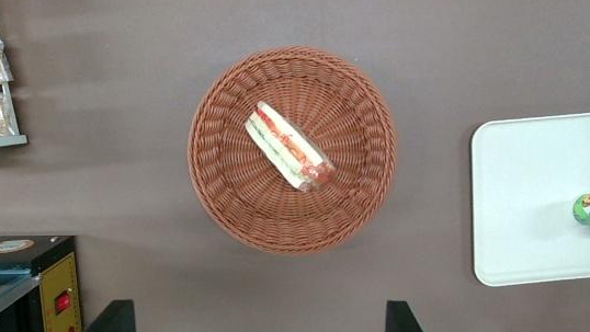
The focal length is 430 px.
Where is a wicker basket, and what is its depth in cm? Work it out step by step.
Pixel: (310, 86)
Opposite edges: (235, 237), (350, 64)
Size in pixels = √((350 - 235)² + (237 - 64)²) = 208 px
Actual size ≈ 27.4 cm
Depth = focal length · actual size / size in pixels = 430 · 27.4 / 208 = 56.6 cm
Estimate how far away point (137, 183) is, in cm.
62.7
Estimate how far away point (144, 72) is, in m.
0.602
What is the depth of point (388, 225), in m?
0.645
